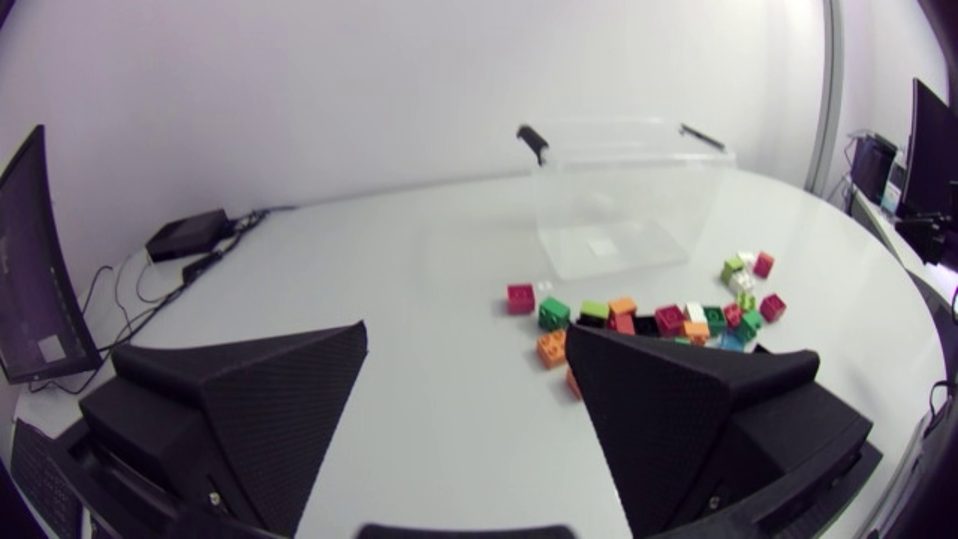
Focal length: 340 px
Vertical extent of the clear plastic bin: 17.9cm.
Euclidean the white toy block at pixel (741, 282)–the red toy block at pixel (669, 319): 16.4cm.
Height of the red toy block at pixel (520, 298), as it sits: 2.3cm.
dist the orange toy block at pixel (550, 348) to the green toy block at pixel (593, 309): 7.0cm.
